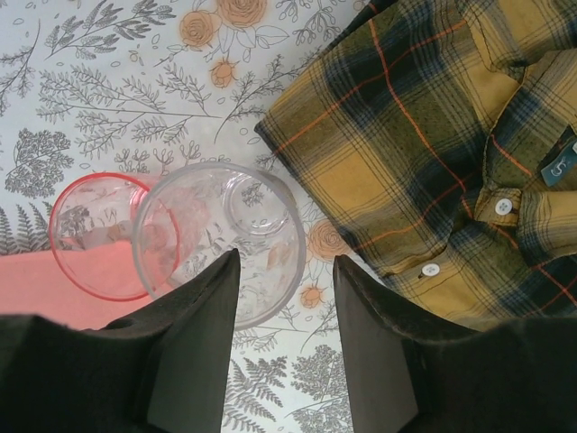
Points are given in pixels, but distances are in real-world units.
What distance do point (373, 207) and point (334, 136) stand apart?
0.192ft

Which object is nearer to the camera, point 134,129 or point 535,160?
point 535,160

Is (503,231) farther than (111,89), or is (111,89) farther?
(111,89)

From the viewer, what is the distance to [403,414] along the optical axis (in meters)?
0.065

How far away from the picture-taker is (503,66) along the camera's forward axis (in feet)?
0.783

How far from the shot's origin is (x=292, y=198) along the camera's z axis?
29.8cm

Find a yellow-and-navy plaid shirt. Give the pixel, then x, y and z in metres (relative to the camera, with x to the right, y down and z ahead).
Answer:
(433, 135), at (0.101, -0.056, 0.250)

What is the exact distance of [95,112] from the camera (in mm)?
297

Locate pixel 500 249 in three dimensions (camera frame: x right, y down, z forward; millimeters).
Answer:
(156, 25, 261)

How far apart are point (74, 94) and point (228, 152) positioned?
13.9 centimetres

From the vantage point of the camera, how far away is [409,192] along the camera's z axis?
0.252m

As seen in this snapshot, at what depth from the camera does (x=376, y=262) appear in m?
0.278

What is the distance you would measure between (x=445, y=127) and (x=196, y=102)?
0.194 metres

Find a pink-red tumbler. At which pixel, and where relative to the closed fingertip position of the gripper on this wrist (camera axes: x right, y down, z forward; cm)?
(98, 234), offset (-16.9, -0.1, 16.5)

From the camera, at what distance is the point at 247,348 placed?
0.329m

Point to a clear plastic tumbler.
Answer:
(216, 216)

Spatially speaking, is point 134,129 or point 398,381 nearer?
point 398,381

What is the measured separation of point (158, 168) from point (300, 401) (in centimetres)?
25.2

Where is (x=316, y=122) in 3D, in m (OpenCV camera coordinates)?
(0.019, -0.065, 0.248)

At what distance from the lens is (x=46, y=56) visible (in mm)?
292
